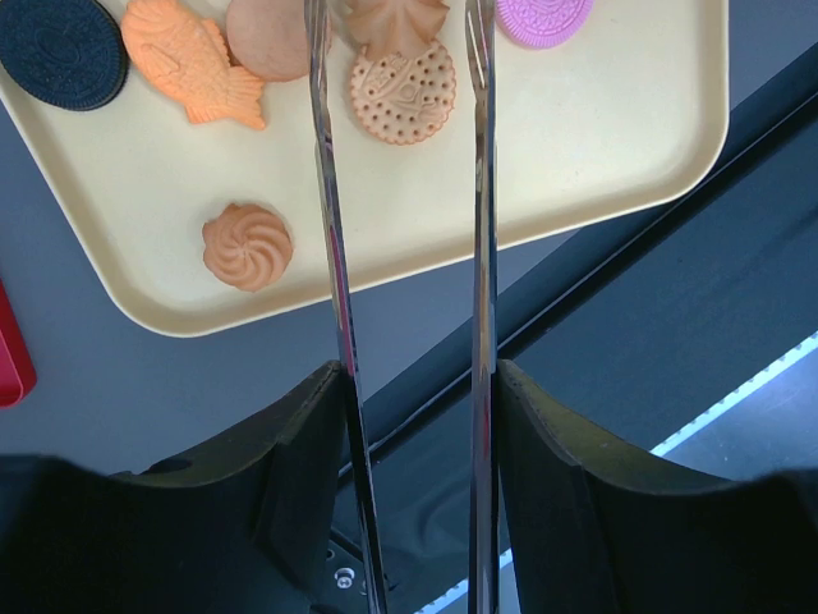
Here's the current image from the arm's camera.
Input: Determine how far the end effector tips are from the tray at (611, 118). Give it in cm.
Output: around 17.3 cm
Input: Determine how far the end effector tips are from the black cookie at (64, 54). Give it in cm.
Output: around 19.1 cm
Input: Determine how far the end effector tips are from the orange cookie at (401, 96). Give it in cm.
Output: around 13.0 cm
